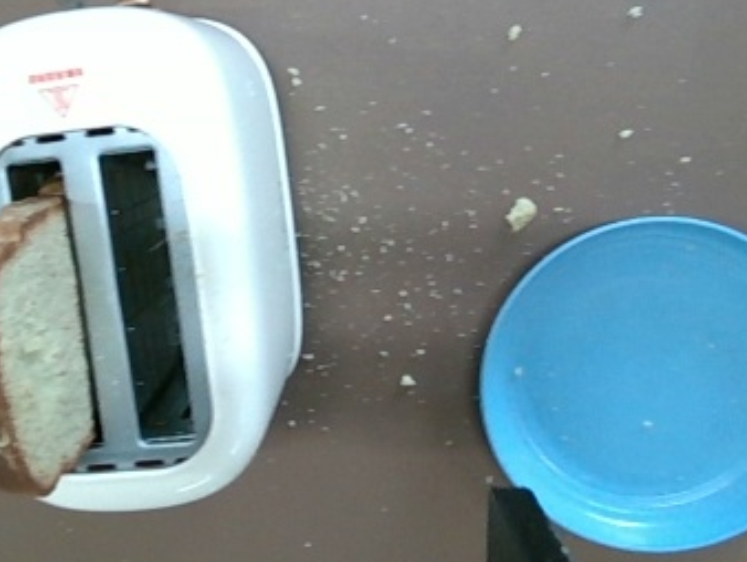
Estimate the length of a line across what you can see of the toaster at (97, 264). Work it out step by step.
Physical span ≈ 21.8 cm
Opposite edges: (74, 9), (120, 509)
Span in the image = √((120 - 74)² + (509 - 9)²) = 502 px
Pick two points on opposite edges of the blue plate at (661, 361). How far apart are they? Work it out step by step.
Physical span ≈ 19.6 cm
Opposite edges: (661, 217), (661, 549)
Span in the image = 549 - 217 = 332 px
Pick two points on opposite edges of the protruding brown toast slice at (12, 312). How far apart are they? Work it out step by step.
Physical span ≈ 10.7 cm
Opposite edges: (0, 213), (36, 494)
Span in the image = √((36 - 0)² + (494 - 213)²) = 283 px
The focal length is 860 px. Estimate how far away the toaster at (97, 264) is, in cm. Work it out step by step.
Distance = focal length · physical span / span in the image = 860 · 21.8 / 502 = 37.3 cm
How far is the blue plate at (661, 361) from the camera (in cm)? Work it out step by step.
Distance = focal length · physical span / span in the image = 860 · 19.6 / 332 = 50.8 cm
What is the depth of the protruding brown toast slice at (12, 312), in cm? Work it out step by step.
Distance = focal length · physical span / span in the image = 860 · 10.7 / 283 = 32.5 cm
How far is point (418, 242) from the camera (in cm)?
51.2
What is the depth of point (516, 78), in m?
0.495
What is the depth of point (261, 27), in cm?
50.6
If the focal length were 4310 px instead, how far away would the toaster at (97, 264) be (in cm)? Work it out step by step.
Distance = focal length · physical span / span in the image = 4310 · 21.8 / 502 = 187.2 cm
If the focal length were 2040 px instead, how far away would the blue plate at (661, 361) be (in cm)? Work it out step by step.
Distance = focal length · physical span / span in the image = 2040 · 19.6 / 332 = 120.4 cm
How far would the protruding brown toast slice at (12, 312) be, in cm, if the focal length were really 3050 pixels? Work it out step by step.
Distance = focal length · physical span / span in the image = 3050 · 10.7 / 283 = 115.3 cm
